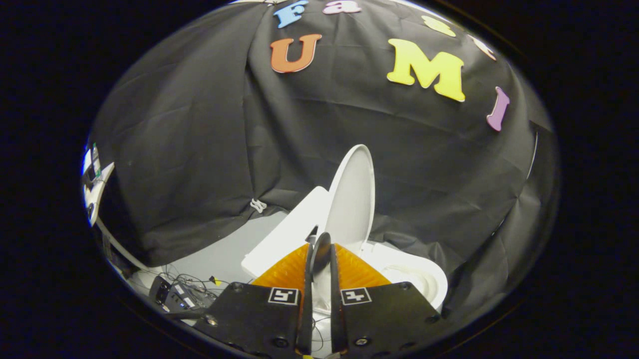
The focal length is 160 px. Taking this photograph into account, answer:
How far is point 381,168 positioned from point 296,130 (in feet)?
1.998

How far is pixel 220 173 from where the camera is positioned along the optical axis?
3.004 ft

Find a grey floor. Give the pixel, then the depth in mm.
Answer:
(224, 252), 684 mm

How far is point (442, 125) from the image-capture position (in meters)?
0.592

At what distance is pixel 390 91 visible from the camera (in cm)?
62.7

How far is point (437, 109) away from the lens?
557mm

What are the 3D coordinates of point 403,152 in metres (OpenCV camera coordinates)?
(0.425, -0.182, 0.780)

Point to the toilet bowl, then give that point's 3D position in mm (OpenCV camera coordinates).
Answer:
(425, 279), at (382, 424, 397)

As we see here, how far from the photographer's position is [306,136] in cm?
99.7

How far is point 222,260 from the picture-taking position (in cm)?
62.7

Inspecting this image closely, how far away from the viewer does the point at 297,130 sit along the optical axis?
100.2 cm

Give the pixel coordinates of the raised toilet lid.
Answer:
(352,199)

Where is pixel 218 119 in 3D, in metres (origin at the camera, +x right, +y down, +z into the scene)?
(-0.681, -0.464, 0.797)

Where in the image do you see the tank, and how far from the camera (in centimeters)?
[289,234], 34.4 centimeters

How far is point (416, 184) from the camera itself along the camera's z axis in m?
0.835

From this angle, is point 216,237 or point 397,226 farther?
point 397,226

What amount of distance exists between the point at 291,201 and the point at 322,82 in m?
0.965

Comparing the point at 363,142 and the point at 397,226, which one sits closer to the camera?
the point at 363,142

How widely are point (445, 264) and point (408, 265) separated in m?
0.811

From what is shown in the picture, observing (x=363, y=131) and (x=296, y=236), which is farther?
(x=363, y=131)

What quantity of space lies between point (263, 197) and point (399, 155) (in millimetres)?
992
